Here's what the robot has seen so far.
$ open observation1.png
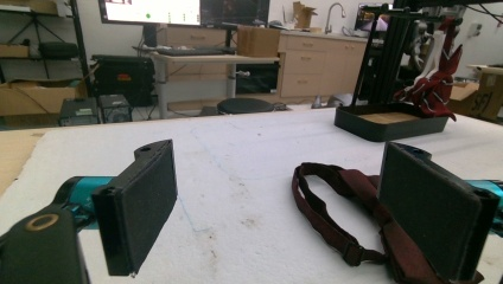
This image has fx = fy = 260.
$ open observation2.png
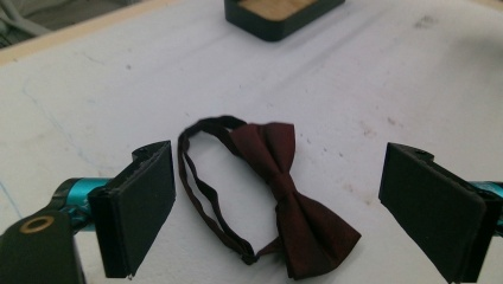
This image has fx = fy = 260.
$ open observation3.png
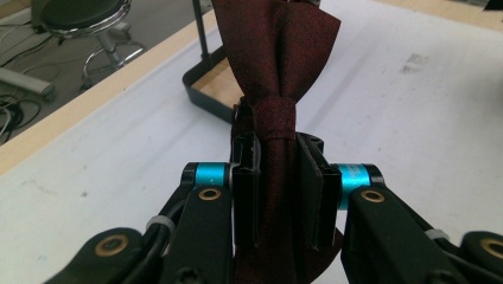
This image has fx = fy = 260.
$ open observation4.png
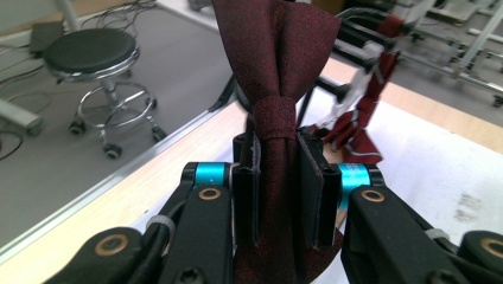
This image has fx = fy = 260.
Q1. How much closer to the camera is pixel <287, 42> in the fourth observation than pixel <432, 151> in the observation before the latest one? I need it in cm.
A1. 16.7 centimeters

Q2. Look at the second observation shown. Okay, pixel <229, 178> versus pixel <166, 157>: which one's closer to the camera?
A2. Pixel <166, 157>

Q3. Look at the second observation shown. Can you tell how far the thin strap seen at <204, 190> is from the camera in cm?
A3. 18.7 centimeters

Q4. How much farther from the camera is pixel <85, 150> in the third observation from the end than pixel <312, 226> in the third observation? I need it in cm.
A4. 14.1 centimeters

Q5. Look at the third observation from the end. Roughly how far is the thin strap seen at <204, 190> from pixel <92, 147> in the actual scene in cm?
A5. 11.2 centimeters

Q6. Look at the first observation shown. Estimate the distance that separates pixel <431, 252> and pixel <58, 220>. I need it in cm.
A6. 9.7 centimeters

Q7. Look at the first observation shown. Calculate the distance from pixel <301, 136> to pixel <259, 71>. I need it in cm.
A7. 256.8 centimeters

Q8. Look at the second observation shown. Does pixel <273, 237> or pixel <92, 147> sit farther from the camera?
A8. Pixel <92, 147>

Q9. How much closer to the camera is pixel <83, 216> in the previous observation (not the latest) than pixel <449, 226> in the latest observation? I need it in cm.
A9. 6.4 centimeters

